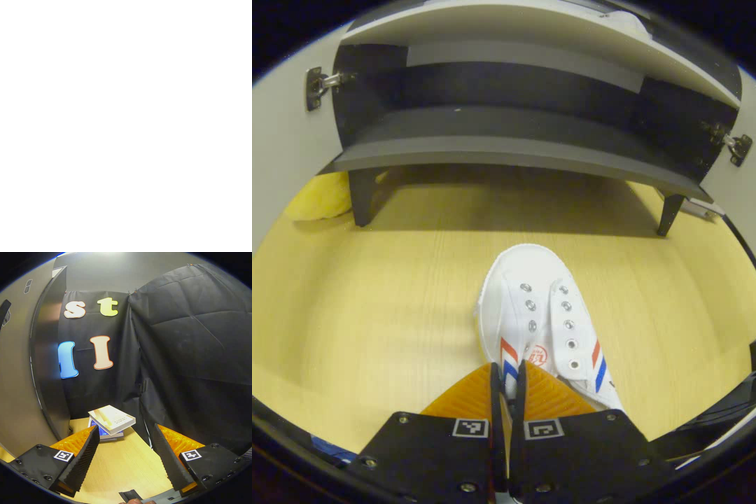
Query: Is the spot at pixel x=421, y=305 more distant from the camera than 20 inches? Yes or no?
Result: no
Query: Along the viewing direction, how far away is the spot at pixel x=568, y=243? Use a full sentence.
Result: The spot at pixel x=568, y=243 is at a depth of 11 inches.
Query: Tell me the distance from the camera to the spot at pixel x=669, y=132. Use a full sentence.
Result: Measured from the camera, the spot at pixel x=669, y=132 is 10 inches away.
